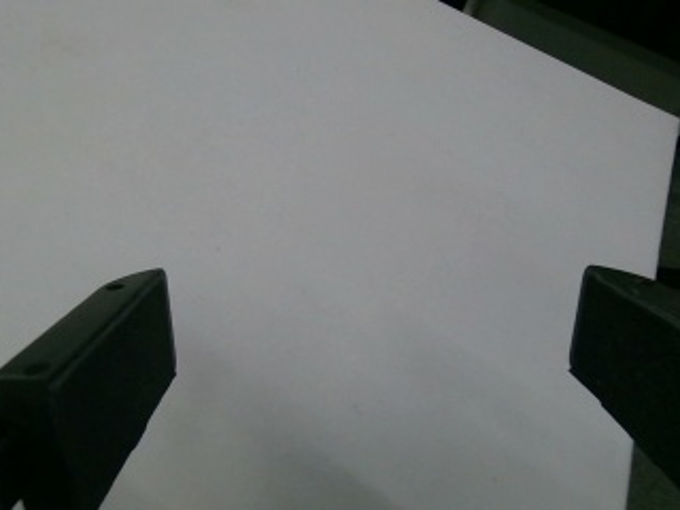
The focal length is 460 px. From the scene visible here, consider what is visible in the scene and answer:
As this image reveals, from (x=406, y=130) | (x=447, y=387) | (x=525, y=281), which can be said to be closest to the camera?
(x=447, y=387)

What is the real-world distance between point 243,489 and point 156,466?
24 mm

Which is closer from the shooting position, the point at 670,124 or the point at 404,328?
the point at 404,328

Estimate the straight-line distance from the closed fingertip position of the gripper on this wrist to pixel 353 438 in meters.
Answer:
0.056

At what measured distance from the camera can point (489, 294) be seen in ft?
0.642

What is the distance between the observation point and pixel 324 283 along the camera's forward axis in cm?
17.8

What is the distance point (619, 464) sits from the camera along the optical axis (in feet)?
0.517

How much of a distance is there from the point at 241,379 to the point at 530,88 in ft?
0.995

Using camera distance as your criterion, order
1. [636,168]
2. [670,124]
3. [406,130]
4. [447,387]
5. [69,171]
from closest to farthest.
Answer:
[447,387]
[69,171]
[406,130]
[636,168]
[670,124]

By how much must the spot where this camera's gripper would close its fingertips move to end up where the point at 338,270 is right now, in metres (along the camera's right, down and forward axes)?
(-0.007, -0.002, 0.072)

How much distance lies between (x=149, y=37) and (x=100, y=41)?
27 millimetres

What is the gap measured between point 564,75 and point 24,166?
37.3 cm

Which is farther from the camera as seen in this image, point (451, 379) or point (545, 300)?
point (545, 300)

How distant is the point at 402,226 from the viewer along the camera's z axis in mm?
210

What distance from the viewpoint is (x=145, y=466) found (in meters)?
0.122

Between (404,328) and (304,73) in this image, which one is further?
(304,73)

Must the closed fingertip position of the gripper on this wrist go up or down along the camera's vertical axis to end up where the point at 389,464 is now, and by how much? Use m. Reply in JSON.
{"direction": "down", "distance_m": 0.055}

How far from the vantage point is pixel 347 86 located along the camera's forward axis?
0.279 meters

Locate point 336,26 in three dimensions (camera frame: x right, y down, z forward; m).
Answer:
(-0.002, -0.164, 0.329)

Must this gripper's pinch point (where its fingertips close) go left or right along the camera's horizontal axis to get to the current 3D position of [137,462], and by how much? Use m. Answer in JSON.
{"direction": "left", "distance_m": 0.062}

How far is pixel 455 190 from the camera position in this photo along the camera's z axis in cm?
23.7

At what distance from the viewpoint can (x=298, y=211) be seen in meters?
0.200

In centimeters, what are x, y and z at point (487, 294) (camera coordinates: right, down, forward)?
(6.2, 1.7, 19.5)

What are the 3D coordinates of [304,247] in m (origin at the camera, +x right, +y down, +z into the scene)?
(-0.014, -0.003, 0.187)

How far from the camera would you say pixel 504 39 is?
0.387 m

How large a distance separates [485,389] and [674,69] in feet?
5.921

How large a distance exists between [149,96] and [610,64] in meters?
1.745
